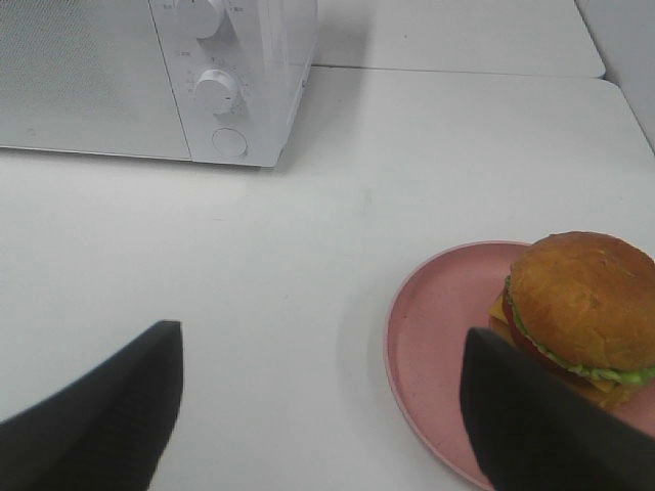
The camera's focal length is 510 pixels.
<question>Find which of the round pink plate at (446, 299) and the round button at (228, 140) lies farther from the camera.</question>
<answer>The round button.</answer>
